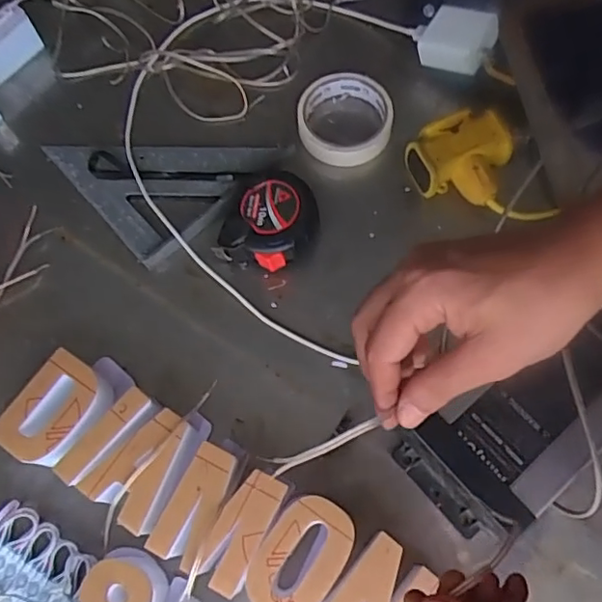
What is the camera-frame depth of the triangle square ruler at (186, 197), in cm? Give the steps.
Edges: (42, 150), (292, 152)
Physical size across the view ≈ 24.1 cm
Apparent size = √((292 − 42)² + (152 − 150)²) = 250 px
Focal length ≈ 590 px
Depth = focal length × physical size ÷ apparent size = 590 × 24.1 ÷ 250 = 56.9 cm
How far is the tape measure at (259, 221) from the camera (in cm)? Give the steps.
Edges: (288, 172), (241, 266)
Physical size across the view ≈ 9.3 cm
Apparent size = √((288 − 241)² + (266 − 172)²) = 105 px
Depth = focal length × physical size ÷ apparent size = 590 × 9.3 ÷ 105 = 52.3 cm
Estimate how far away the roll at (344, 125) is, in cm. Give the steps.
Edges: (296, 119), (393, 119)
Physical size across the view ≈ 9.4 cm
Apparent size = 393 − 296 = 97 px
Depth = focal length × physical size ÷ apparent size = 590 × 9.4 ÷ 97 = 57.2 cm
